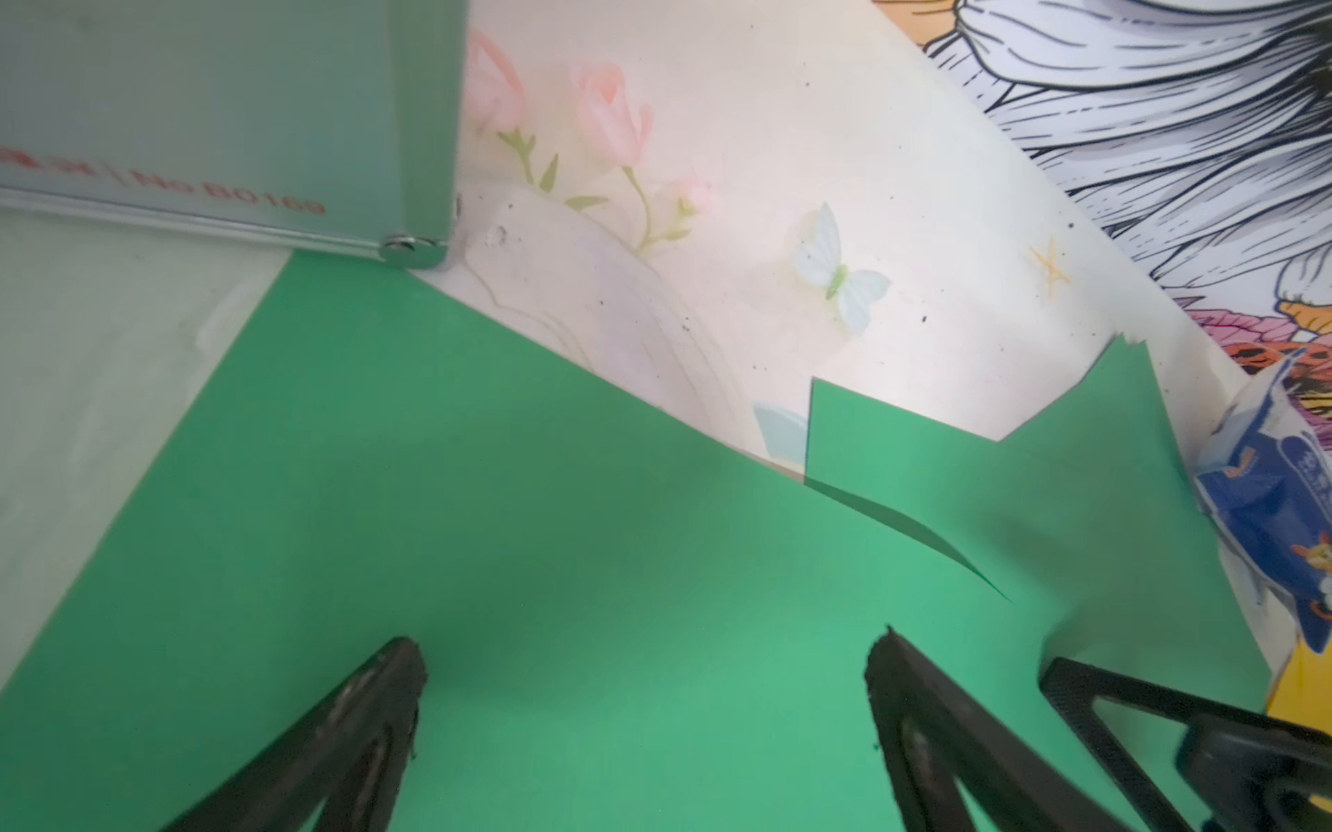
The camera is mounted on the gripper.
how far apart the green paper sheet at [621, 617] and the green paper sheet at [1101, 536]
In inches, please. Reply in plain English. Measured in 3D, the distance from the green paper sheet at [621, 617] to the green paper sheet at [1101, 536] is 9.2 inches.
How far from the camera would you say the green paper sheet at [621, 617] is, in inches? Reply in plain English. The z-distance from the camera to the green paper sheet at [621, 617] is 4.6 inches.
